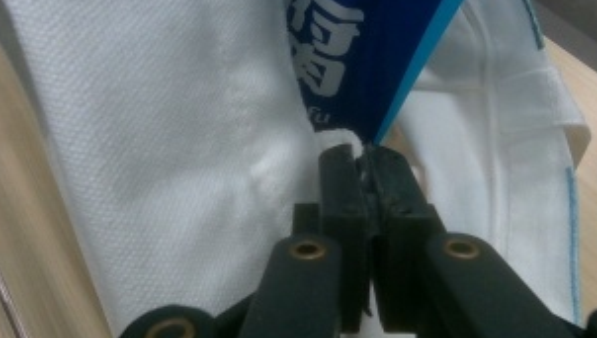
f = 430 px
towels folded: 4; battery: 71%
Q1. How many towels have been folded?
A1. 4 towels

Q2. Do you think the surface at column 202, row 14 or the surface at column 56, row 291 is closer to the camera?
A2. The surface at column 202, row 14

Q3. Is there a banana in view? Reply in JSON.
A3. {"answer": "no"}

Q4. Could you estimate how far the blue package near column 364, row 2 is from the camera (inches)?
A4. 4.7 in

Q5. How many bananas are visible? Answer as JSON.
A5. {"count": 0}

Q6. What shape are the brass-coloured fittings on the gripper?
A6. They are round rings.

